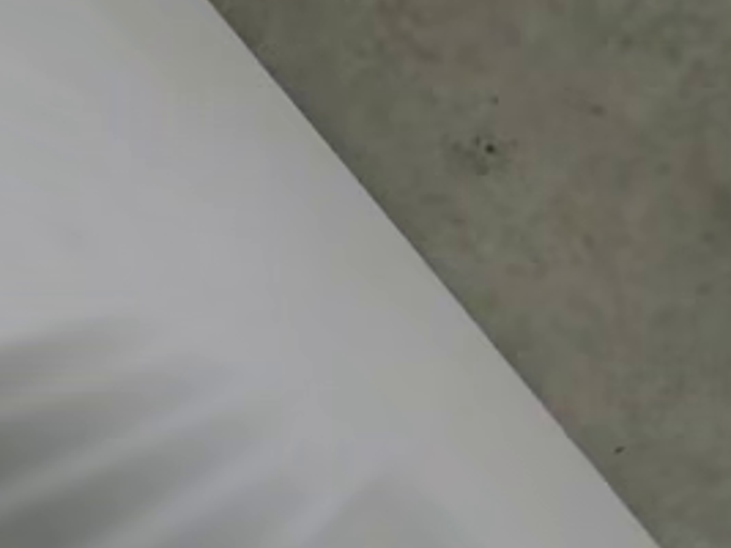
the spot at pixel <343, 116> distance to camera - 27.7 inches
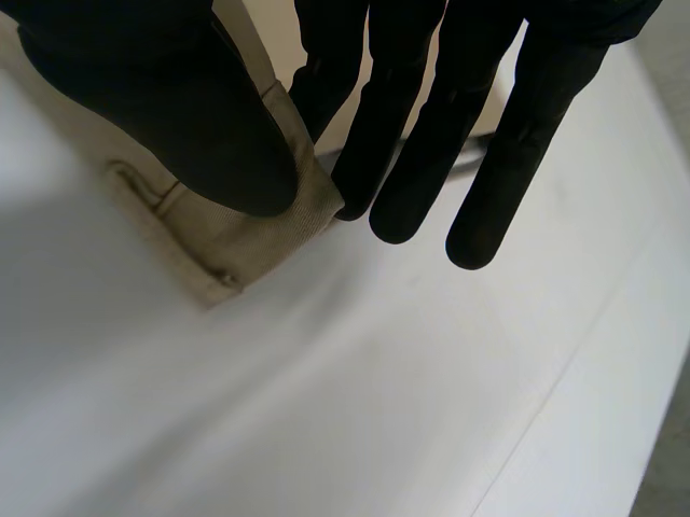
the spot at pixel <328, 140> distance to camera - 9.7 inches
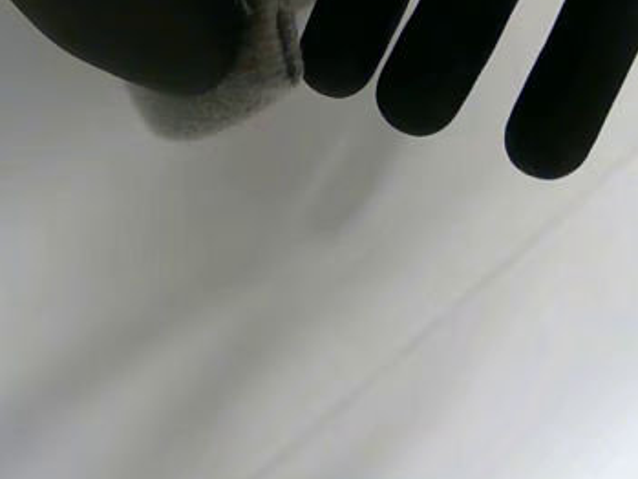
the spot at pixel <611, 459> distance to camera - 10.9 inches
